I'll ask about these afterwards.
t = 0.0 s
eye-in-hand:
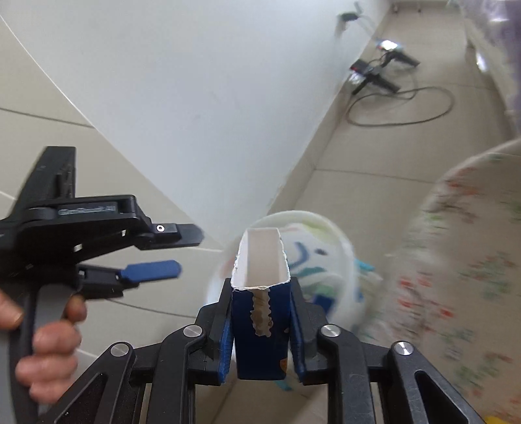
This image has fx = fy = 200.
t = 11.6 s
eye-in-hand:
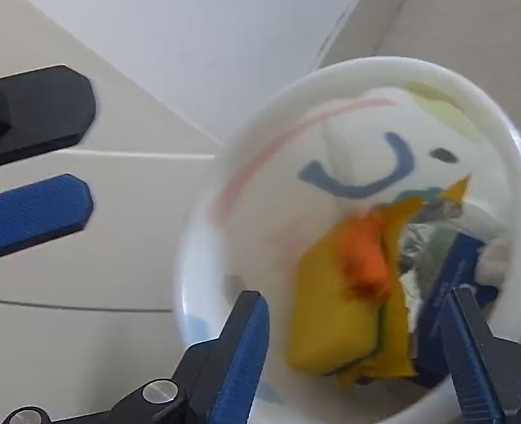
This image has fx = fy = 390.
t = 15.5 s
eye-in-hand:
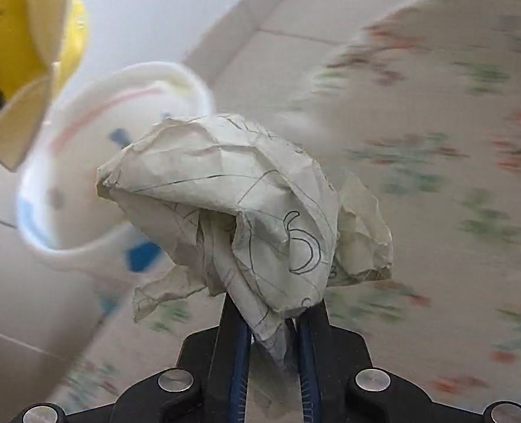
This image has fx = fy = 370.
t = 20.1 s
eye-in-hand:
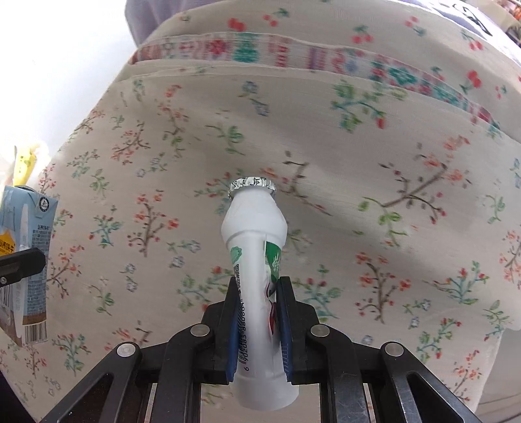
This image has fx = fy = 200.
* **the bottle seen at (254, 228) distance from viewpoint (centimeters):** 10
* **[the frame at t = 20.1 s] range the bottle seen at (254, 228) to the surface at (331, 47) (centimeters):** 15
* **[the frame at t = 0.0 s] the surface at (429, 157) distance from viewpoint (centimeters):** 52
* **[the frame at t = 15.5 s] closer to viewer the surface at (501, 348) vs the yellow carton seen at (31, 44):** surface at (501, 348)
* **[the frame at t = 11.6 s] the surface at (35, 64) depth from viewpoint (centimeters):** 24
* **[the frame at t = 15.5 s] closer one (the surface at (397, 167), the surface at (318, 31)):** surface at (397, 167)
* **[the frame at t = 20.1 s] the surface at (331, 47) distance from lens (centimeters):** 11
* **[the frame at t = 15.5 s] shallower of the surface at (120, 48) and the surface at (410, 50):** surface at (410, 50)
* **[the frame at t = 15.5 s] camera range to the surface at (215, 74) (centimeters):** 75
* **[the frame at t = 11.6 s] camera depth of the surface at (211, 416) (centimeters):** 7
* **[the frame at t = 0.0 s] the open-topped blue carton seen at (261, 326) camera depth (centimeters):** 8
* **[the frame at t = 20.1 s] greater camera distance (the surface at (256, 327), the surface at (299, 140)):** surface at (299, 140)
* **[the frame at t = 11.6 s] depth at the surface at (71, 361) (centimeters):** 32
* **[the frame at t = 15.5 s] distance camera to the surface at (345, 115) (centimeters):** 22
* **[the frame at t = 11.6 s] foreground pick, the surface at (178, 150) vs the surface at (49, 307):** surface at (49, 307)
